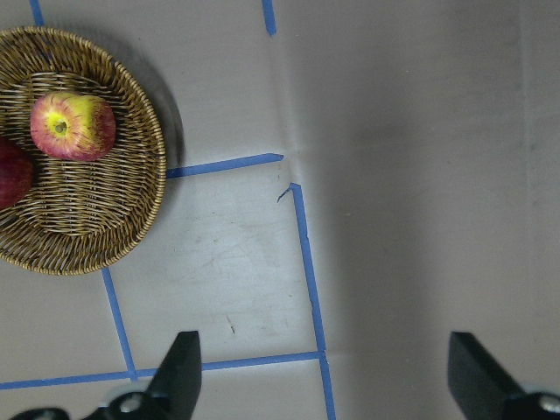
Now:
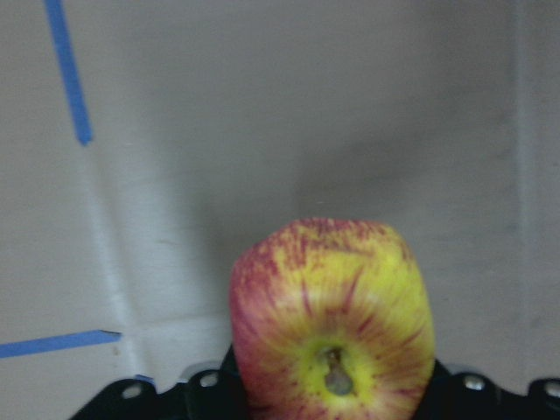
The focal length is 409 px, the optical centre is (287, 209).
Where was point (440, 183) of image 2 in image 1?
[473, 54]
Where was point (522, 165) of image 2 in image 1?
[523, 43]
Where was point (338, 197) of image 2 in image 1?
[411, 62]
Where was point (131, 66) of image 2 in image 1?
out of view
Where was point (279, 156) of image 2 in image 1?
[377, 36]
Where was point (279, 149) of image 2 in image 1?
[378, 32]
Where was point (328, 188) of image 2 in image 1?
[406, 57]
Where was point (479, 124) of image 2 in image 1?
[497, 17]
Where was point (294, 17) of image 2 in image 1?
out of view
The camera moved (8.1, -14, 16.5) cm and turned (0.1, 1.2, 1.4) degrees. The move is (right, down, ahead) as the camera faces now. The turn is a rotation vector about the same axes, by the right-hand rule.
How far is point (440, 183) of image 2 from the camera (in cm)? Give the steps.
In image 1: (473, 54)
Lens distortion: small
Corrected for the turn = (473, 54) rotated by (-0.1, -1.2, -1.4) degrees = (459, 52)
Disparity in y = 52 - 183 = -131 px
Pixels from centre = 52 - 209 = -157 px
Depth = (focal length × move down - pixels from centre × move ahead) / disparity = (409 × (-14) - (-157) × 16.5) / (-131) = (-5726 - (-2590.5)) / (-131) = -3135.5 / (-131) = 23.9 cm
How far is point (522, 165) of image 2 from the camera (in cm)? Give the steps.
In image 1: (523, 43)
Lens distortion: small
Corrected for the turn = (523, 43) rotated by (-0.1, -1.2, -1.4) degrees = (508, 40)
Disparity in y = 40 - 165 = -125 px
Pixels from centre = 40 - 209 = -169 px
Depth = (focal length × move down - pixels from centre × move ahead) / disparity = (409 × (-14) - (-169) × 16.5) / (-125) = (-5726 - (-2788.5)) / (-125) = -2937.5 / (-125) = 23.5 cm
